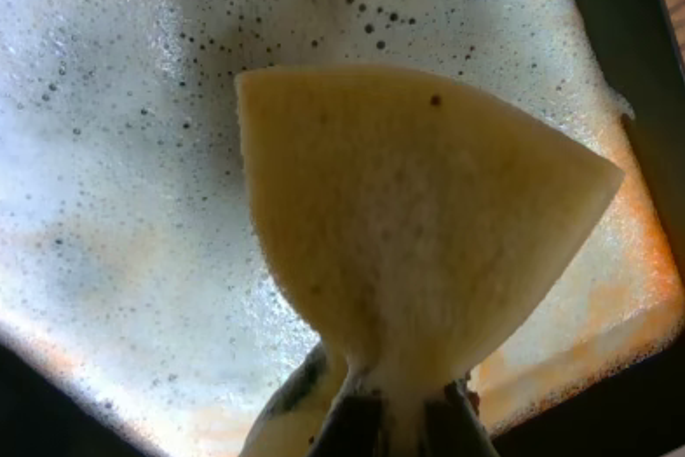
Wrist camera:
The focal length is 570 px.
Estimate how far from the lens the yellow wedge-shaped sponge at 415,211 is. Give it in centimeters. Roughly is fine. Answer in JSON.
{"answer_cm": 8}
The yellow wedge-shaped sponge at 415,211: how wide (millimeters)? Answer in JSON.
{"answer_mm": 58}
